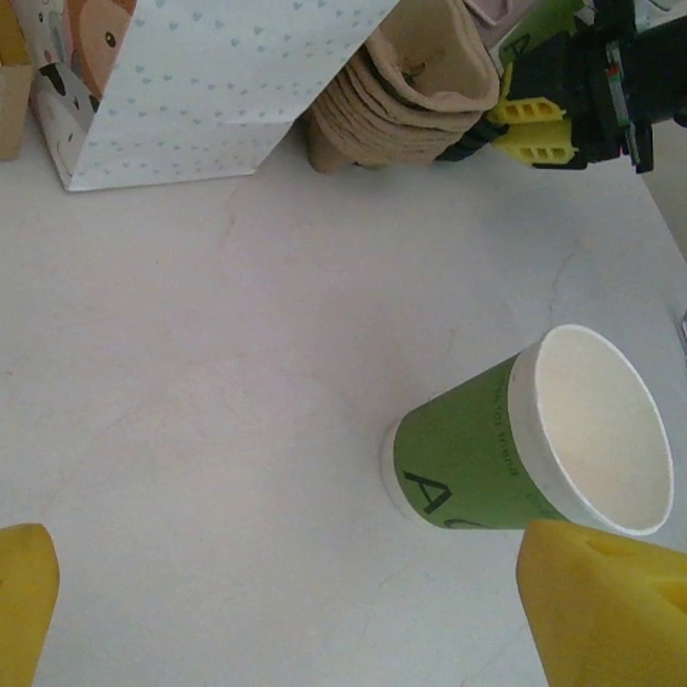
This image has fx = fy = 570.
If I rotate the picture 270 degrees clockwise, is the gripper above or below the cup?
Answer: Below.
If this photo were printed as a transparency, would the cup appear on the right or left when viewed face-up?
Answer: Right.
